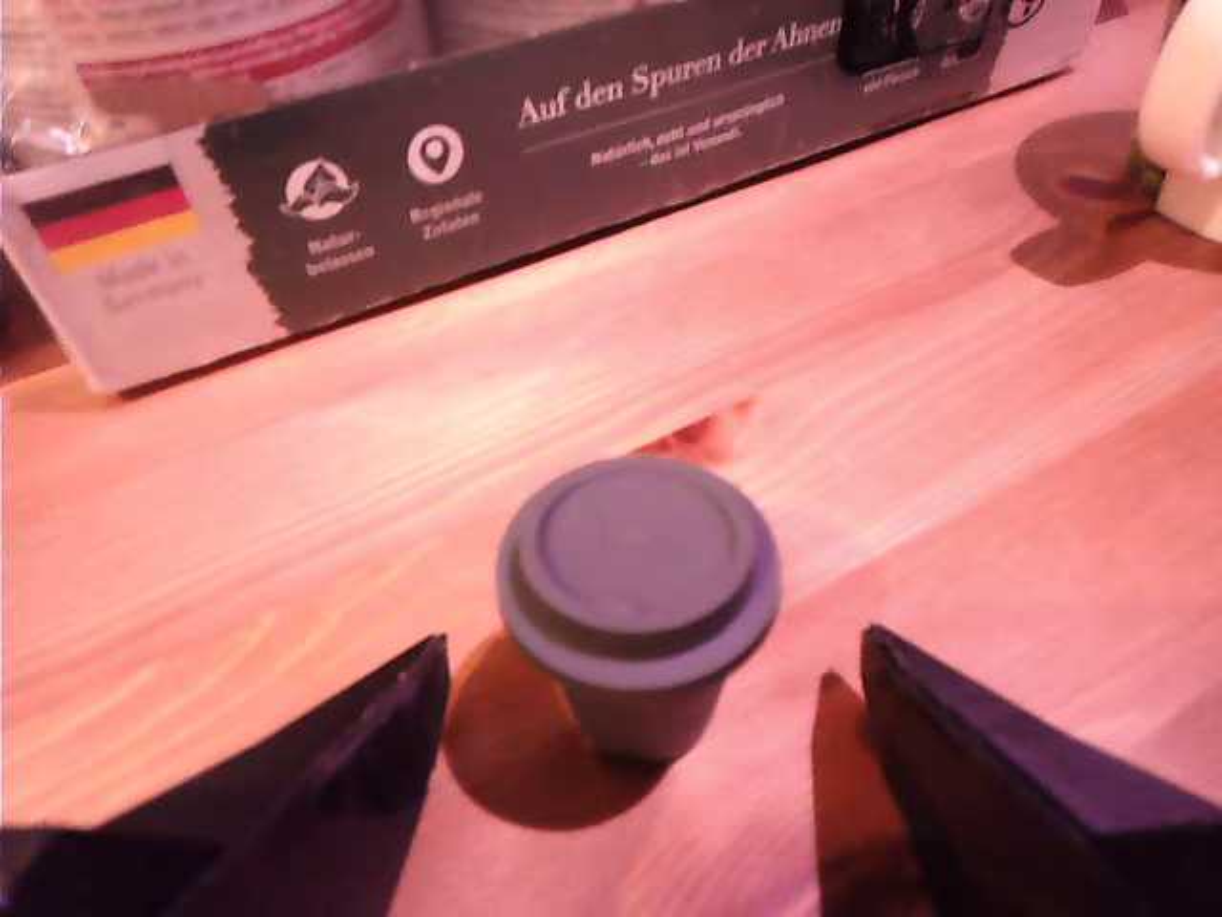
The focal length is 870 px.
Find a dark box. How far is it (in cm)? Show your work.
Position in the image: (573, 132)
Opposite edges: (530, 42), (582, 236)
Apparent size = sqrt((582 - 530)^2 + (236 - 42)^2) = 201 px
Actual size ≈ 4.8 cm
Depth = focal length * actual size / apparent size = 870 * 4.8 / 201 = 20.8 cm
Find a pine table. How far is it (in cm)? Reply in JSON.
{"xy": [991, 497], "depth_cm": 16.0}
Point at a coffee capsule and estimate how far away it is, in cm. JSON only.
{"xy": [640, 597], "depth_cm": 9.9}
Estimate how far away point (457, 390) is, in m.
0.185
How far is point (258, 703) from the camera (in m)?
0.137
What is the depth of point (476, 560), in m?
0.154
